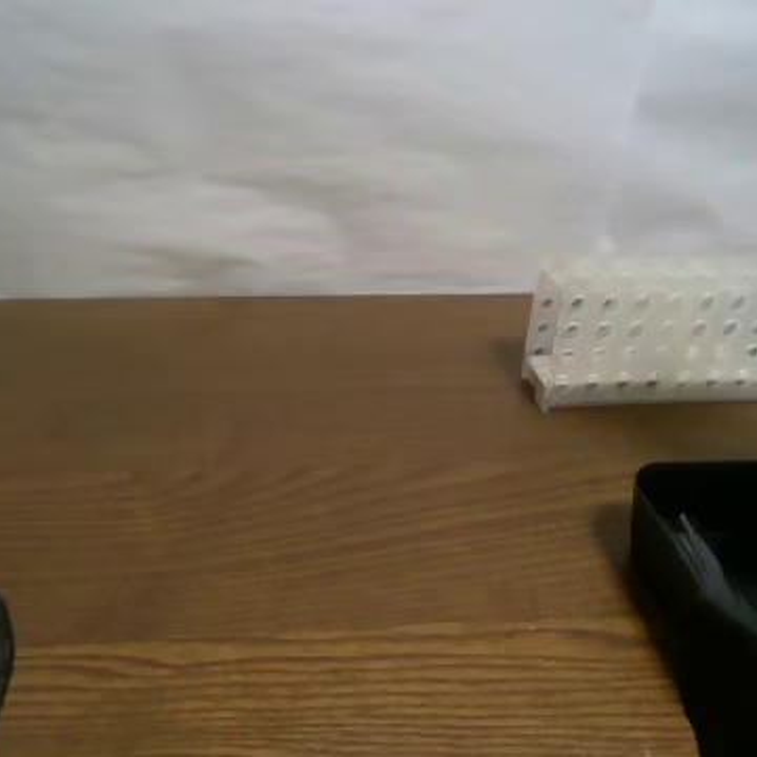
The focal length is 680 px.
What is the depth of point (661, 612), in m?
0.32
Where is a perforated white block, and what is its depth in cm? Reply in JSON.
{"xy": [669, 329], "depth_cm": 45.2}
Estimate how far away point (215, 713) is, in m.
0.27
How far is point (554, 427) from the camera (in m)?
0.45
